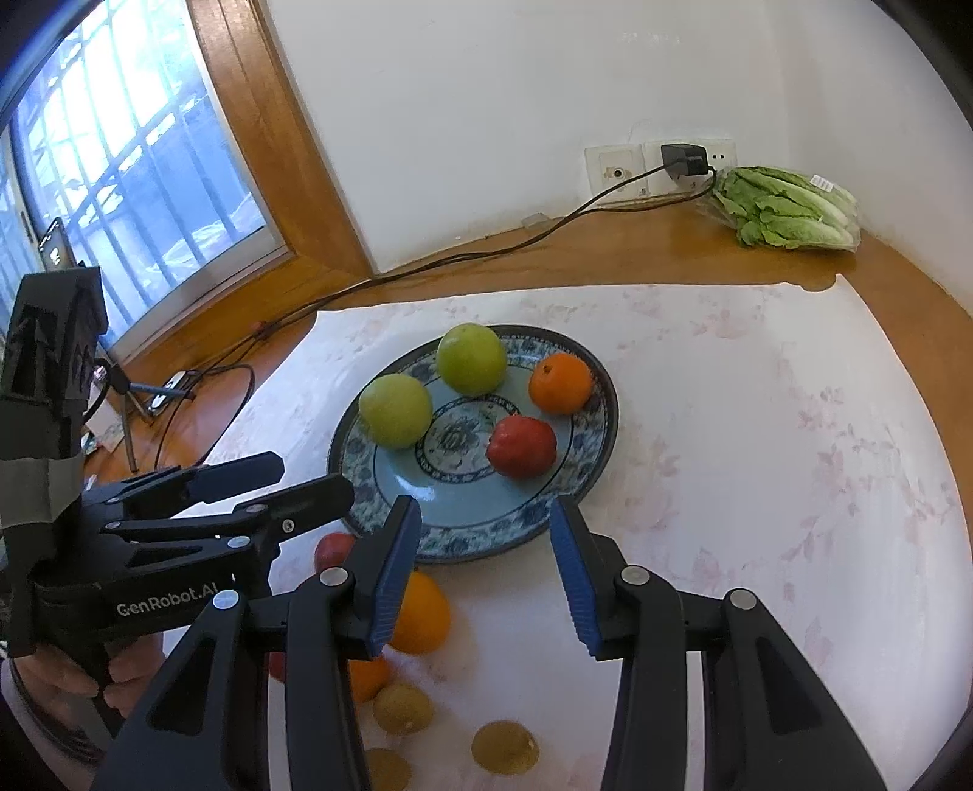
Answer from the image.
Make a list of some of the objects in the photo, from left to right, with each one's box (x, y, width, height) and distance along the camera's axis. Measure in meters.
red apple: [314, 533, 41, 41]; 0.164 m
blue patterned plate: [328, 325, 290, 238]; 0.186 m
orange fruit: [348, 656, 44, 47]; 0.118 m
green apple: [358, 374, 75, 75]; 0.205 m
brown potato: [374, 683, 60, 53]; 0.109 m
orange fruit: [389, 571, 62, 84]; 0.131 m
green apple: [437, 323, 70, 74]; 0.222 m
red apple: [486, 415, 70, 64]; 0.175 m
orange fruit: [528, 352, 65, 62]; 0.194 m
white wall socket: [584, 144, 65, 60]; 0.425 m
white wall socket: [643, 138, 95, 59]; 0.396 m
black power adapter: [661, 144, 49, 36]; 0.352 m

